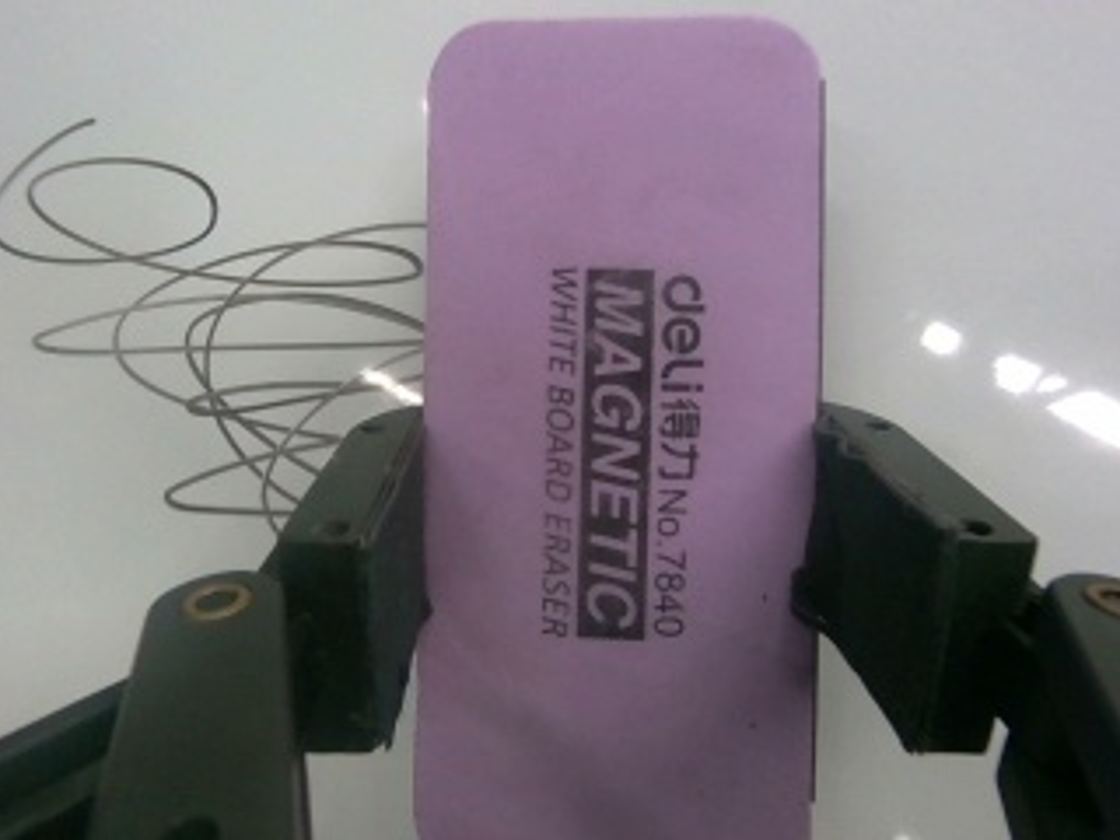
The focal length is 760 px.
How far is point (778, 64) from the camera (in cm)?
9.2
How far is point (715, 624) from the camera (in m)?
0.096
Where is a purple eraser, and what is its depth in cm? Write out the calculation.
Pixel: (624, 344)
Endpoints: (429, 426), (810, 432)
Span in the image = sqrt((810 - 429)^2 + (432 - 426)^2) = 381 px
True span: about 4.7 cm
Distance from the camera = focal length * true span / span in the image = 760 * 4.7 / 381 = 9.4 cm
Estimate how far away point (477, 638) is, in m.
0.095
